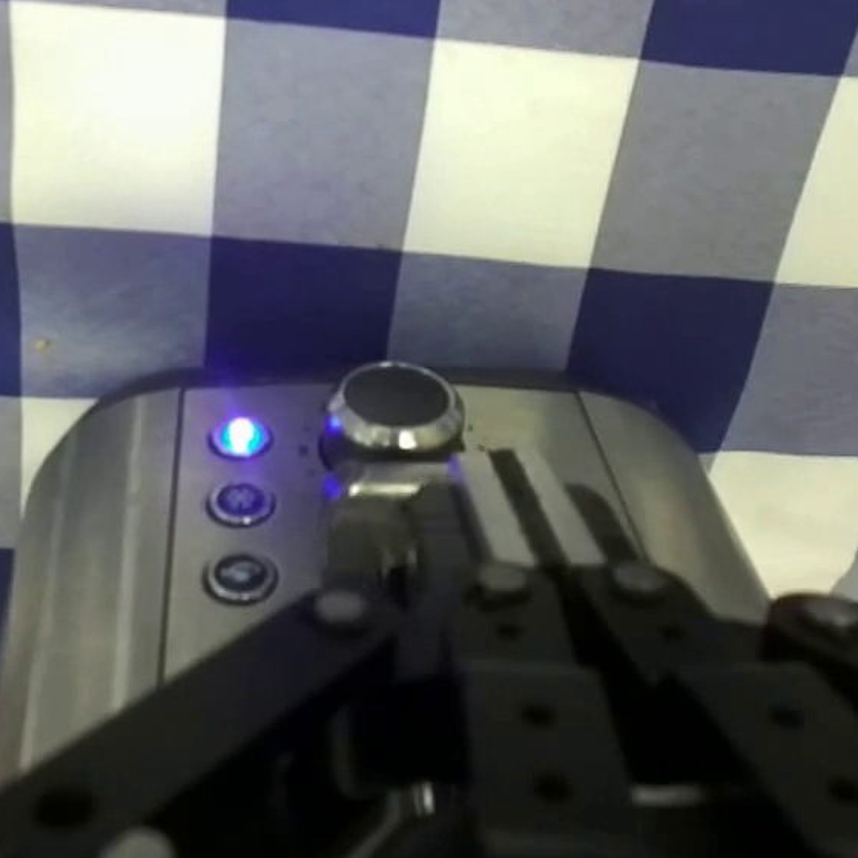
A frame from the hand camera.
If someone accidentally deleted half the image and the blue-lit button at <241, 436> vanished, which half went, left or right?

left

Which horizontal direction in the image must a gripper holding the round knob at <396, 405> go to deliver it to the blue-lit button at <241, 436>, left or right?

left

